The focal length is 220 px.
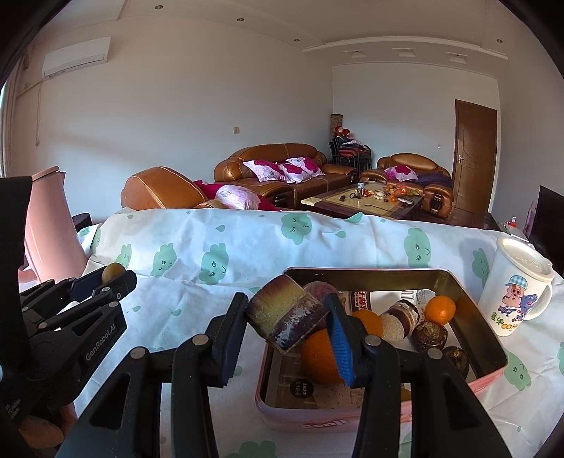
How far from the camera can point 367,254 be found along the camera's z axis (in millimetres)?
268

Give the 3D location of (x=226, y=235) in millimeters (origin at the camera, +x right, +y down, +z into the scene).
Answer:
(-84, -10, 305)

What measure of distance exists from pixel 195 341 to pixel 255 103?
329.2cm

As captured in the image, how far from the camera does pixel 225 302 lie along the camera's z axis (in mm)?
244

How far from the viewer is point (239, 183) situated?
7.385 feet

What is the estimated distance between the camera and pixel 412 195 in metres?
1.917

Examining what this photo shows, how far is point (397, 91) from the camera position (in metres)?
2.965

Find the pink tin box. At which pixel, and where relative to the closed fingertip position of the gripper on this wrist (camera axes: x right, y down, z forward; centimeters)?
[317,419], offset (1.8, 6.4, -3.8)

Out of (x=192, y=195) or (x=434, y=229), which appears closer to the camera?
(x=434, y=229)

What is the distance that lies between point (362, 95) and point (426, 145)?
1610 mm

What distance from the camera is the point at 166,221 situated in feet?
1.106

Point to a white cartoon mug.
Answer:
(518,287)

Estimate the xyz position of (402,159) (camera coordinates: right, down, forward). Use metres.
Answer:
(2.076, -1.470, 3.210)

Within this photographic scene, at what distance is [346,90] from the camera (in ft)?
11.778

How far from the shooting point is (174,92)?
176.8cm

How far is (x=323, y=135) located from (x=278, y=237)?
4.310 meters

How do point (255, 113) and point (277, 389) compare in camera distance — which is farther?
point (255, 113)

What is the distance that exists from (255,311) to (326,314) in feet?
0.111

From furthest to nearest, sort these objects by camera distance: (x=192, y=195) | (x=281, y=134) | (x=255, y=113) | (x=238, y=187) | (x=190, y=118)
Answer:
(x=281, y=134), (x=255, y=113), (x=190, y=118), (x=238, y=187), (x=192, y=195)
